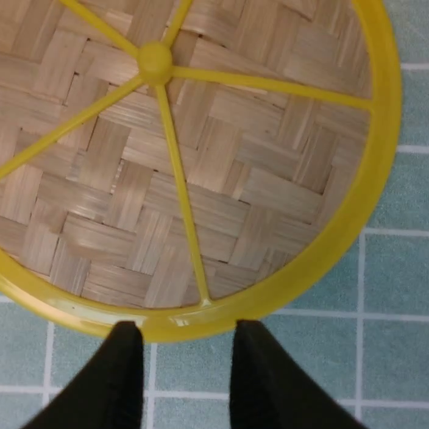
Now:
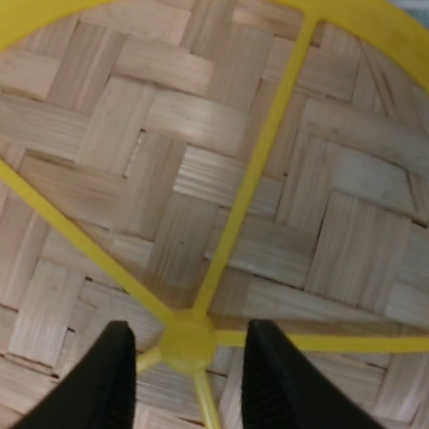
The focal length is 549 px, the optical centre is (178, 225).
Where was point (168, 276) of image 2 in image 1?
[140, 35]
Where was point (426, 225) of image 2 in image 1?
[311, 20]
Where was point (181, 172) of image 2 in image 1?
out of view
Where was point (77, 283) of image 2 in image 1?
[79, 40]
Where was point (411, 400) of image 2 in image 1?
[302, 134]
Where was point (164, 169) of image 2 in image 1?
out of view
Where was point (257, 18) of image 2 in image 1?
out of view
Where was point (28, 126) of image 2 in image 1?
out of view
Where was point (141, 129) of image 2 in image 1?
out of view
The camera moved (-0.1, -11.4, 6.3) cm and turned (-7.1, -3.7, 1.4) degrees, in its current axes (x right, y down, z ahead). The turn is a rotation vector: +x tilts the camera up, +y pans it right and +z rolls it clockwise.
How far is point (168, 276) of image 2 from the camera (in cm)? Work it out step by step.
Same point in image 1: (140, 35)
Lens distortion: small
Corrected for the turn = (140, 35) rotated by (7.1, 3.7, -1.4) degrees = (169, -44)
Disparity in y = -44 - 276 = -320 px
Pixels from centre = -44 - 225 = -269 px
Depth = (focal length * move down - pixels from centre * move ahead) / disparity = (549 * (-11.4) - (-269) * 6.3) / (-320) = (-6258.6 - (-1694.7)) / (-320) = -4563.9 / (-320) = 14.3 cm
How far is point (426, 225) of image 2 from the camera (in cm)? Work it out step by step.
Same point in image 1: (311, 20)
Lens distortion: small
Corrected for the turn = (311, 20) rotated by (7.1, 3.7, -1.4) degrees = (352, -70)
Disparity in y = -70 - 225 = -295 px
Pixels from centre = -70 - 225 = -295 px
Depth = (focal length * move down - pixels from centre * move ahead) / disparity = (549 * (-11.4) - (-295) * 6.3) / (-295) = (-6258.6 - (-1858.5)) / (-295) = -4400.1 / (-295) = 14.9 cm
